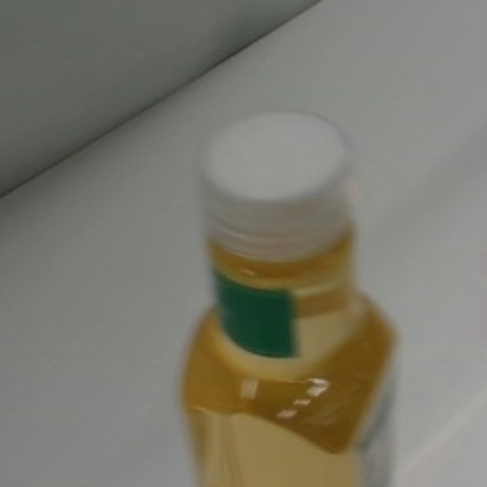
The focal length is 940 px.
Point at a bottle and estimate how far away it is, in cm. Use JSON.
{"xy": [290, 371], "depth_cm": 24.8}
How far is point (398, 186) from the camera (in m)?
0.482
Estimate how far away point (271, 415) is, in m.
0.248
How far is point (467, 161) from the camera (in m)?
0.485
